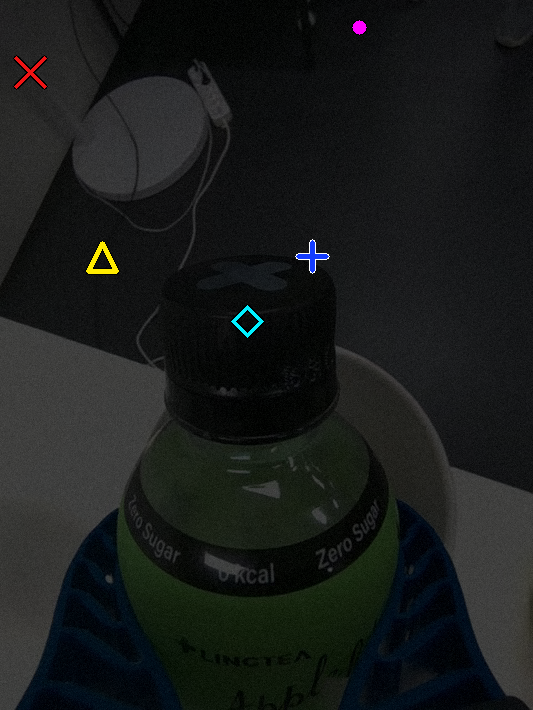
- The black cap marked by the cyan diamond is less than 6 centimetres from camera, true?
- Nope
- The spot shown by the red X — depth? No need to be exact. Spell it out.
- One hundred forty-seven centimetres
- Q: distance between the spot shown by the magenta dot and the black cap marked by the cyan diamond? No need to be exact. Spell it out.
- Two hundred four centimetres
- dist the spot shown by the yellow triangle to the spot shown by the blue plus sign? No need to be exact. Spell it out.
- Seventy-five centimetres
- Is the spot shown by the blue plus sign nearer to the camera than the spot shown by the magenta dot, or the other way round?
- The spot shown by the blue plus sign
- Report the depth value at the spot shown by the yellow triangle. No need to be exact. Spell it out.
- One hundred fifty-six centimetres
